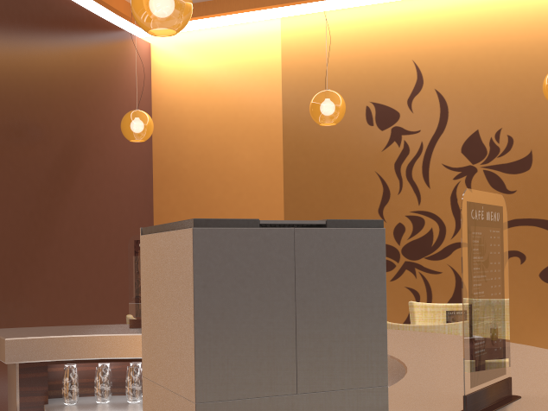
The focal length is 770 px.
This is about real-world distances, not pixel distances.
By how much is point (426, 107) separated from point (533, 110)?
961 millimetres

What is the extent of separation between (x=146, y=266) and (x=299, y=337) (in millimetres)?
270

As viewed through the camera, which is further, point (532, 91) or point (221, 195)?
point (221, 195)

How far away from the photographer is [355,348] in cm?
99

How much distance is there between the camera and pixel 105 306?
7369 millimetres

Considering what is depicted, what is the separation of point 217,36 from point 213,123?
36.3 inches

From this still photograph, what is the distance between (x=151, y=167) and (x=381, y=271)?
7530mm

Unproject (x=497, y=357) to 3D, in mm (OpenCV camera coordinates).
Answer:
(442, 302, 1515)

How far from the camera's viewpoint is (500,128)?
715 centimetres

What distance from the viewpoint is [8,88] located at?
6.00 metres

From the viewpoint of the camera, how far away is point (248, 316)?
0.93 meters

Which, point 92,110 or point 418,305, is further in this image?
point 92,110

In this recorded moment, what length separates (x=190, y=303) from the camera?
0.92m

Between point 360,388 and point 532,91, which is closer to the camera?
point 360,388

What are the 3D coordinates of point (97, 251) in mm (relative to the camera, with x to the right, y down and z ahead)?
(-1691, 442, 7270)

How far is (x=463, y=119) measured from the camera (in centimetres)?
727

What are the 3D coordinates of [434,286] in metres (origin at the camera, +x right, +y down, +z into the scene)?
(1.51, 0.77, 7.26)

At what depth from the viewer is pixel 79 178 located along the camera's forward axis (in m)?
7.05

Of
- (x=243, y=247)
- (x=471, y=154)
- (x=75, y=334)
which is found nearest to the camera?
(x=243, y=247)

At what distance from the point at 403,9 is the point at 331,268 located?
6.94m

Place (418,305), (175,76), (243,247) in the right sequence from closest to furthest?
(243,247), (418,305), (175,76)

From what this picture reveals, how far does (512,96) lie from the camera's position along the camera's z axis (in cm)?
713

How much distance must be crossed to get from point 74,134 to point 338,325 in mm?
6361
